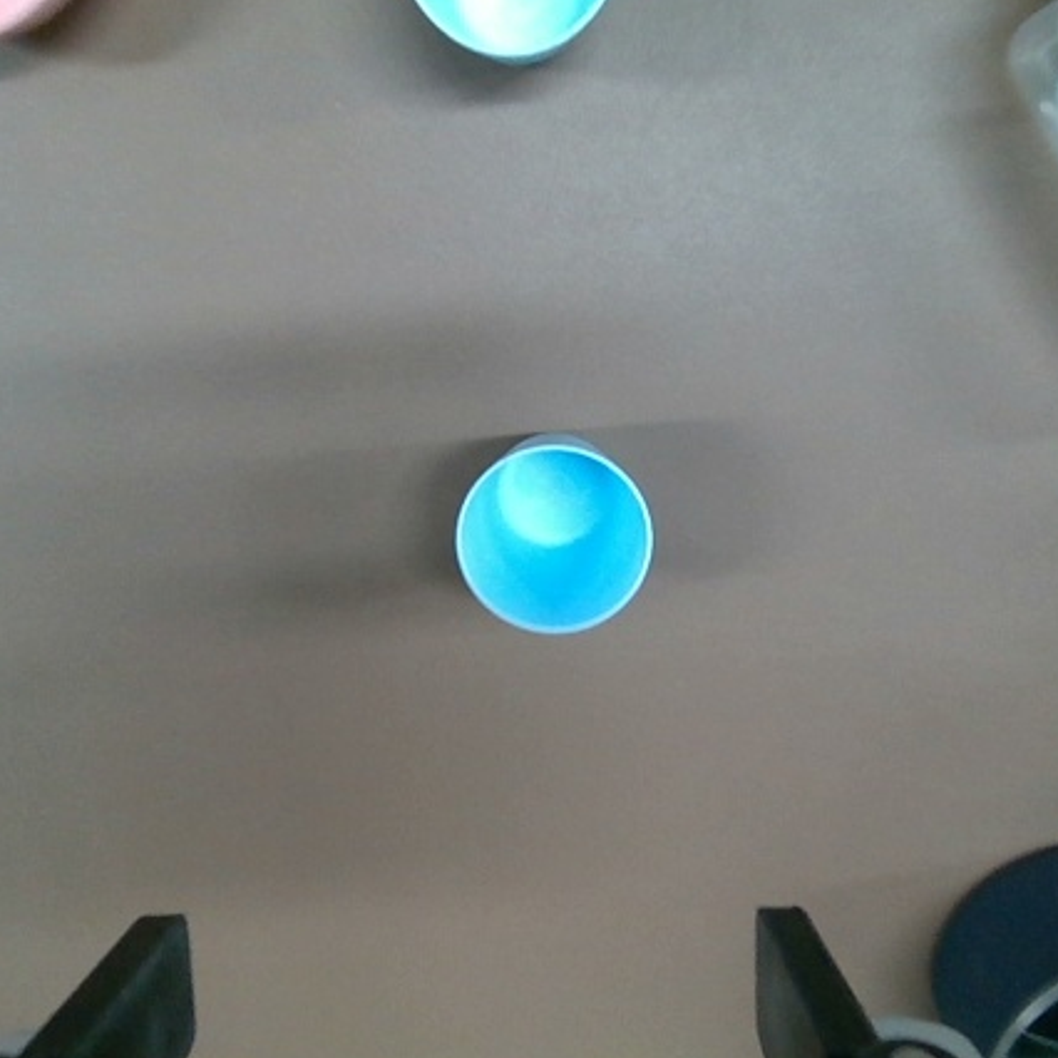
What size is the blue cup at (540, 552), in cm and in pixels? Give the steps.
Real size ≈ 8.5 cm
Edges: (487, 606), (622, 471)
Size in the image = √((622 − 487)² + (606 − 471)²) = 191 px
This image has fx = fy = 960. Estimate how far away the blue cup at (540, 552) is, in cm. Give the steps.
Depth = focal length × real size ÷ size in the image = 960 × 8.5 ÷ 191 = 42.7 cm
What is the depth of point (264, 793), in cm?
51.4
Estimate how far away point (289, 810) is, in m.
0.517
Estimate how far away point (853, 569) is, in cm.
46.6
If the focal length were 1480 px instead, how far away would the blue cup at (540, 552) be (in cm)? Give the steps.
Depth = focal length × real size ÷ size in the image = 1480 × 8.5 ÷ 191 = 65.9 cm
